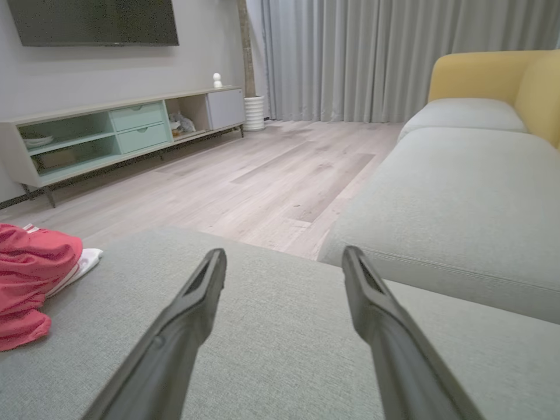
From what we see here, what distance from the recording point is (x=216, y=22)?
3.049m

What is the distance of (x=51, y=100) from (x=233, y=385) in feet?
7.877

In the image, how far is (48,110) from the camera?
1916 mm

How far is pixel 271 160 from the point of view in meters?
2.298

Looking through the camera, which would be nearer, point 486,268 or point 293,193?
point 486,268

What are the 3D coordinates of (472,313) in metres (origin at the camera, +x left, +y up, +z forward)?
(-0.223, -0.120, 0.321)

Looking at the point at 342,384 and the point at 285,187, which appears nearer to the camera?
the point at 342,384

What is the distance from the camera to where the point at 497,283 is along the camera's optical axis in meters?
0.430

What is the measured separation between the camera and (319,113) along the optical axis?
3.800 meters

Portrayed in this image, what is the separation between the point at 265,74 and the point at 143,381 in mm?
4278

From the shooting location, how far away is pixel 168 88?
8.801 feet

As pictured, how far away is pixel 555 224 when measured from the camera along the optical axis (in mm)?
509

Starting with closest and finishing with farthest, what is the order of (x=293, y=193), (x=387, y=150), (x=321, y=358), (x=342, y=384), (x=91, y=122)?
(x=342, y=384) → (x=321, y=358) → (x=293, y=193) → (x=91, y=122) → (x=387, y=150)

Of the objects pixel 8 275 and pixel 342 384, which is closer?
pixel 342 384

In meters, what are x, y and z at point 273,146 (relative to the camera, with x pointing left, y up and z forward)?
(0.058, 0.582, 2.729)

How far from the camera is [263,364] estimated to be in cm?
26.4

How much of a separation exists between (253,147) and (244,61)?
119.2 cm

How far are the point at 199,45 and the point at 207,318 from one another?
336.2 cm

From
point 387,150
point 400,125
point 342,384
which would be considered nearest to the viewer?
point 342,384

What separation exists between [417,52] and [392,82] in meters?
0.356

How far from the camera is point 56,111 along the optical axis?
1.836 meters

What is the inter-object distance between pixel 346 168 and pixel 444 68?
4.381ft

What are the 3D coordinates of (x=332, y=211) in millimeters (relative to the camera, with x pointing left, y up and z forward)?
(-260, -9, 1429)
